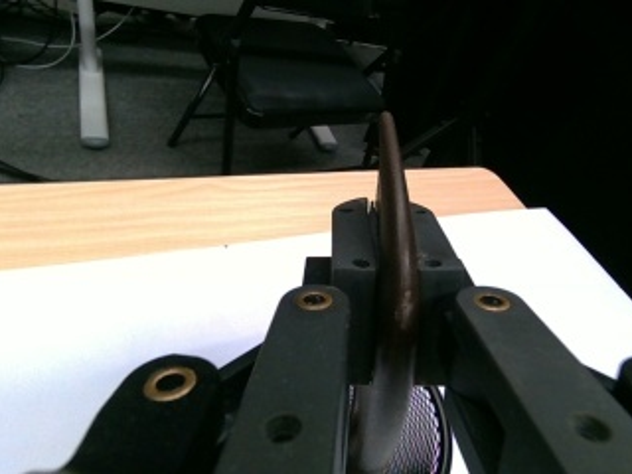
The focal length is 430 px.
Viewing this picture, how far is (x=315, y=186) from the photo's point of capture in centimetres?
44.1

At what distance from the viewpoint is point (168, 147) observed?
1355mm

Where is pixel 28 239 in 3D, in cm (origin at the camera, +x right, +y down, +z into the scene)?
(-20.0, 0.2, 31.5)

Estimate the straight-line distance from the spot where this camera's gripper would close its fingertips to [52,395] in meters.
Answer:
0.22

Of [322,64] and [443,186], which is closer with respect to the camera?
[443,186]

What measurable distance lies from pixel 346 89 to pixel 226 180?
0.69 m

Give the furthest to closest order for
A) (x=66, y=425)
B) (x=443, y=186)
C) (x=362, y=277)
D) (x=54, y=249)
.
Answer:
(x=443, y=186) → (x=54, y=249) → (x=66, y=425) → (x=362, y=277)

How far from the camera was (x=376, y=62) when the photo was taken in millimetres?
1106

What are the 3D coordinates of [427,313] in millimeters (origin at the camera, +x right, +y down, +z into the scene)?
(22, 15, 83)

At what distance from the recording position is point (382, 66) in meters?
1.10

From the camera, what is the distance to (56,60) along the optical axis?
1465 mm

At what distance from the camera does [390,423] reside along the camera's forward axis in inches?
3.40

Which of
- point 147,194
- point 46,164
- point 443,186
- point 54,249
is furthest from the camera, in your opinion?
point 46,164

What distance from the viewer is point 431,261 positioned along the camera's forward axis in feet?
0.28

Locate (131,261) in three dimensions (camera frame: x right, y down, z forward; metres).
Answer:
(-0.125, 0.017, 0.303)

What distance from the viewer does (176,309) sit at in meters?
0.29

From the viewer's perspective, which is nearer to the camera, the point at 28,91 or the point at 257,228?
the point at 257,228

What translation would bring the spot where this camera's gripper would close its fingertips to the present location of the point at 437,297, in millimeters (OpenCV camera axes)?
(5, 10, -27)

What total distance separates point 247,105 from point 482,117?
0.80 m

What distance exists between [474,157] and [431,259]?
1.38 metres

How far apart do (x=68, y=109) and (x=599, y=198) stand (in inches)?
59.99

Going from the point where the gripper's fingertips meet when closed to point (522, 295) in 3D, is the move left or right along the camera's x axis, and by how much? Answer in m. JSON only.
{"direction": "right", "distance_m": 0.174}

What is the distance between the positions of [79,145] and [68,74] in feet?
1.17

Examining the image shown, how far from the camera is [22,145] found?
1.21m

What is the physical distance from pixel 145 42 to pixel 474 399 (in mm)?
1941

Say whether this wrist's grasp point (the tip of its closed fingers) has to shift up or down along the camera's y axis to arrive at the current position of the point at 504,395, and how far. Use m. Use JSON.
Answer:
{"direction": "down", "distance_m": 0.019}

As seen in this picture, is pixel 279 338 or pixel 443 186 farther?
pixel 443 186
